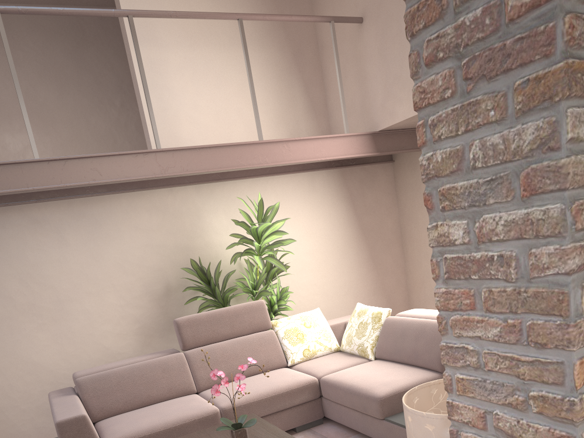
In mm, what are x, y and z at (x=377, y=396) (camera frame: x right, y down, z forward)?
(533, 1080, 3148)

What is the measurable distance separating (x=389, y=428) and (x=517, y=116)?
2.44 metres

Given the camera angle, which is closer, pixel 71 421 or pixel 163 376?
pixel 71 421

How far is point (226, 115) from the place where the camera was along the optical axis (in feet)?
18.3

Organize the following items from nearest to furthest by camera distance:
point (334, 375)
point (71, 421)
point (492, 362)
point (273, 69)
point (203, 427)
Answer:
point (492, 362)
point (71, 421)
point (203, 427)
point (334, 375)
point (273, 69)

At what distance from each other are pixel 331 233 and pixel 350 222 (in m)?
0.28

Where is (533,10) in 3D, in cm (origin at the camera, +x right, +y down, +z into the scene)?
(43, -36, 106)

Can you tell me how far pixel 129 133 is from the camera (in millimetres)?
6882

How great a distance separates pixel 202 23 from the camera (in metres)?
5.58

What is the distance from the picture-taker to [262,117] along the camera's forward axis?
575 centimetres

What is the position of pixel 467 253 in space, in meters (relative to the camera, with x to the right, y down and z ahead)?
(0.40, 0.08, 1.23)

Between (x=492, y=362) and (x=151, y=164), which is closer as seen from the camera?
(x=492, y=362)

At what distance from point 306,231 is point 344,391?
2498 millimetres

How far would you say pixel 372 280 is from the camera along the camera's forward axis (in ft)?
19.8

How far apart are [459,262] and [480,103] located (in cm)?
34

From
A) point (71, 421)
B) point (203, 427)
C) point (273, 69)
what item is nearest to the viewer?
point (71, 421)

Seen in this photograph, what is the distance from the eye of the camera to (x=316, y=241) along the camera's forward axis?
18.9 ft

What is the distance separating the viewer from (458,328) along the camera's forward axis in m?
1.27

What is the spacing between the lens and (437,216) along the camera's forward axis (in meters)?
1.32

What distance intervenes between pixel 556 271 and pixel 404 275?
532 centimetres

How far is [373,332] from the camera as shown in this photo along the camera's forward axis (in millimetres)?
4122

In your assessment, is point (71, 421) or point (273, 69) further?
point (273, 69)

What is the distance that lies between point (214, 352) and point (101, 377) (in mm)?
863
